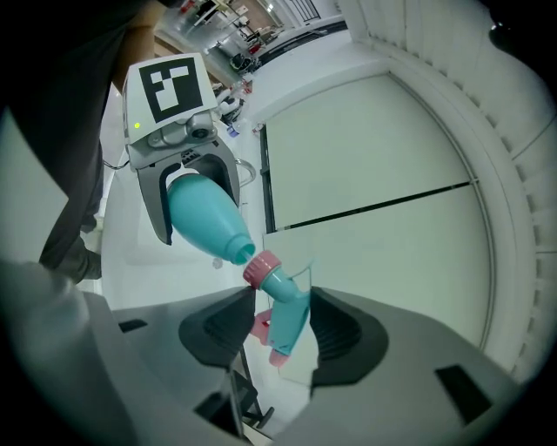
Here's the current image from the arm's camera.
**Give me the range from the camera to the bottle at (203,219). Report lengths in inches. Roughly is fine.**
5 inches

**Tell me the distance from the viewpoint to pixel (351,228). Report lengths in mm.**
1027 millimeters

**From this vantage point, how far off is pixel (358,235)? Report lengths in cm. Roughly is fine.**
99 centimeters

